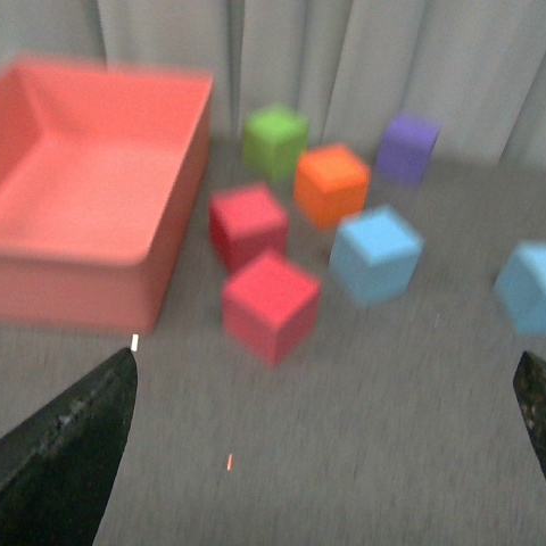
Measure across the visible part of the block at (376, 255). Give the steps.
Actual size ~ 8.6 cm
Edges: (348, 219), (403, 290)
Size in the image = sqrt((403 - 348)**2 + (290 - 219)**2) = 90 px
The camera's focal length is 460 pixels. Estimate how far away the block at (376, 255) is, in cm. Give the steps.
Distance = focal length * actual size / size in the image = 460 * 8.6 / 90 = 44.0 cm
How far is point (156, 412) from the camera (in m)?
0.33
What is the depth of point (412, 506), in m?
0.30
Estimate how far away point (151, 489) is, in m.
0.30
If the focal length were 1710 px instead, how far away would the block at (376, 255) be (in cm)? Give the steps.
Distance = focal length * actual size / size in the image = 1710 * 8.6 / 90 = 163.4 cm
